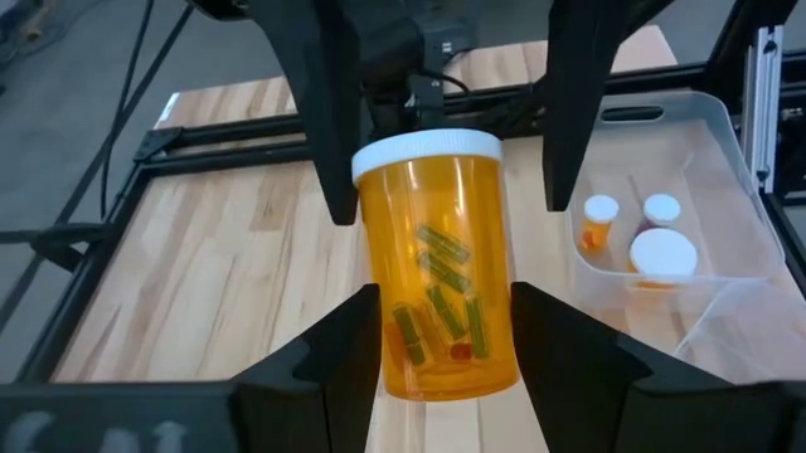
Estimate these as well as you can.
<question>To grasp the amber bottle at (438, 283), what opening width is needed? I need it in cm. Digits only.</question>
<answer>3.6</answer>
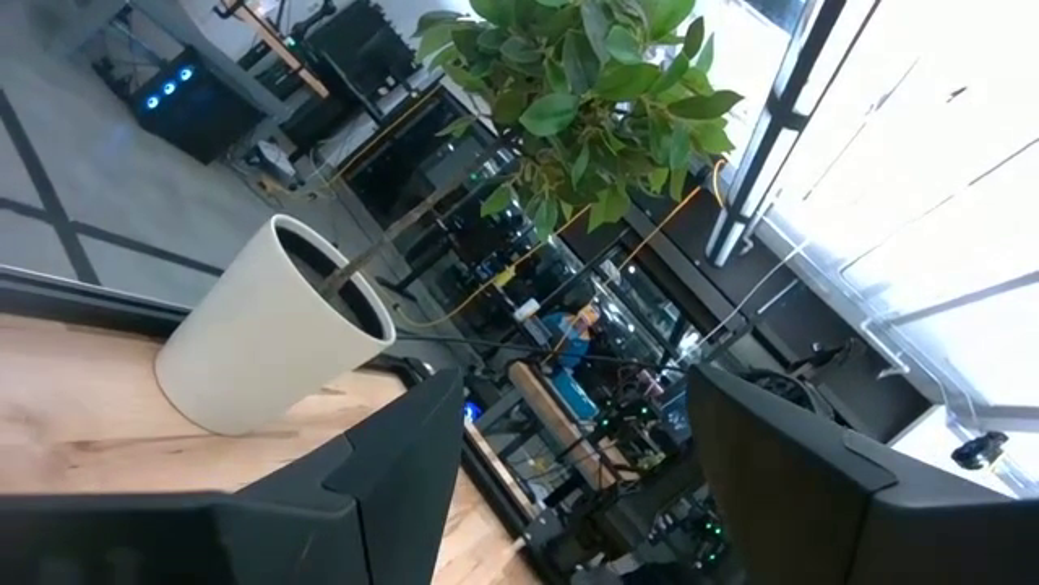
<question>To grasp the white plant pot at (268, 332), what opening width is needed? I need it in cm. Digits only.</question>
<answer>10.7</answer>
